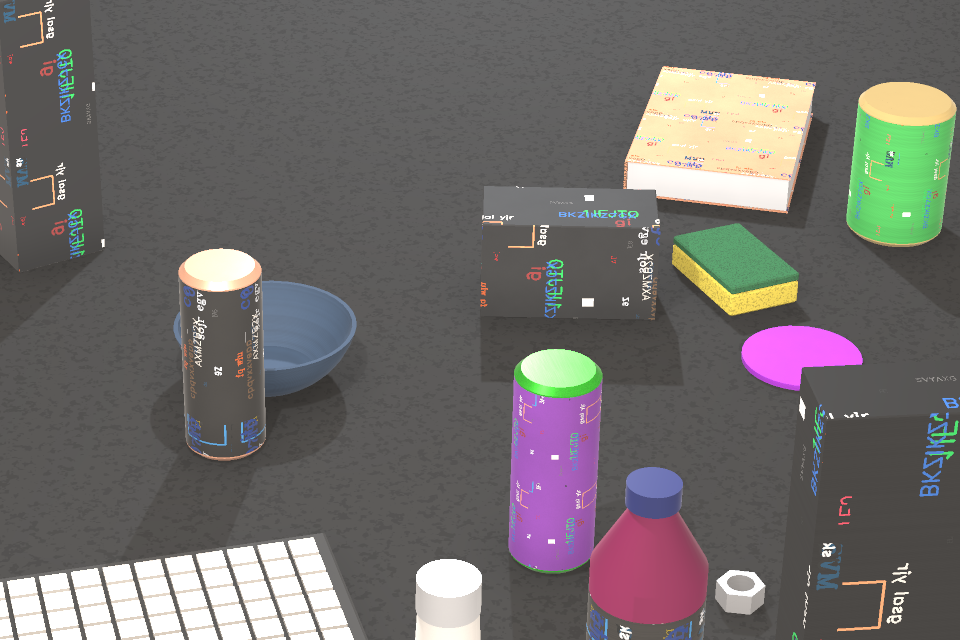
shallower of the can at (x=900, y=163) and pixel (x=921, y=568) - Pixel (x=921, y=568).
the box at (x=569, y=253) depth (from camera) - 1.78 m.
the sponge at (x=735, y=269) distance from viewpoint - 1.83 m.
z offset pixel (x=803, y=353) from pixel (x=881, y=591) - 0.42 m.
range pixel (x=803, y=353) to the can at (x=900, y=163) - 0.20 m.
